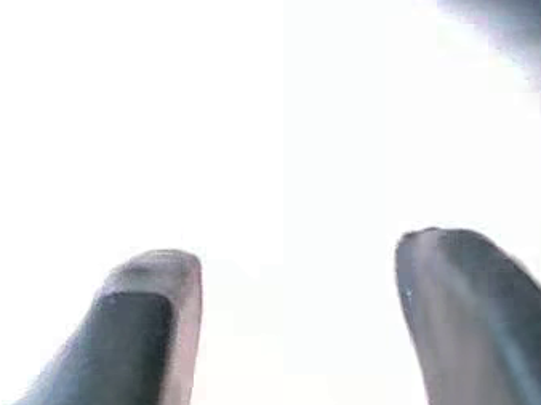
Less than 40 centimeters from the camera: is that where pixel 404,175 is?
yes
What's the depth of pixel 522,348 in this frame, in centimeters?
6.4 centimeters
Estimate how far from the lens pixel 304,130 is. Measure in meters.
0.272 meters
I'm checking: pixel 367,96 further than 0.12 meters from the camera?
yes
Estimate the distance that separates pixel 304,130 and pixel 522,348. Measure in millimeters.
213 millimeters
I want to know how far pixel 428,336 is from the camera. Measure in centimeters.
9.1 centimeters
